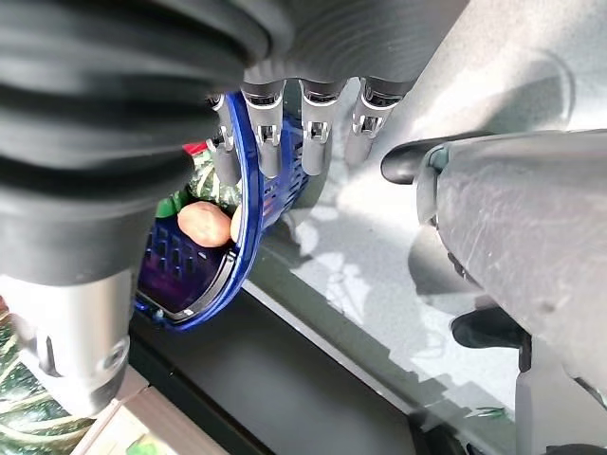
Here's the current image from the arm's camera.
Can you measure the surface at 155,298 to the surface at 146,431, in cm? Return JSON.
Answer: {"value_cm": 15.0}
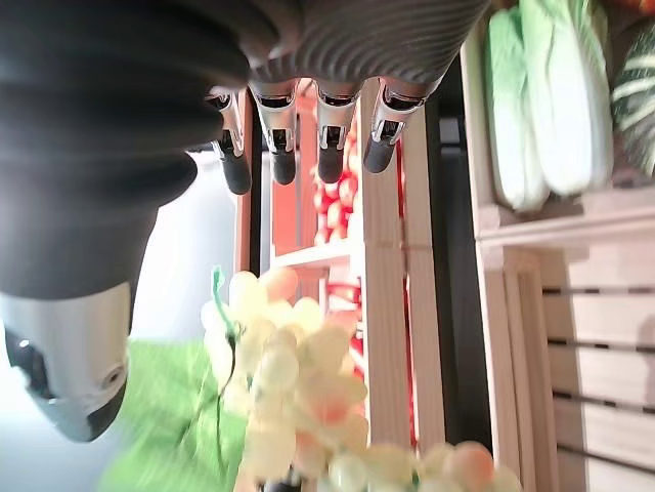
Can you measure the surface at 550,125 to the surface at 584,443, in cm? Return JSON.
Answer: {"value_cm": 43.0}
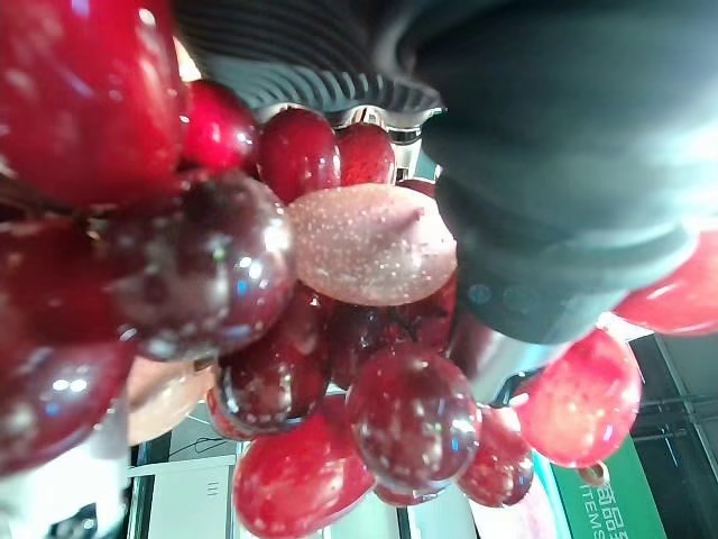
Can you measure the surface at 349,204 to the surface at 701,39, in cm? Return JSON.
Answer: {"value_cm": 6.1}
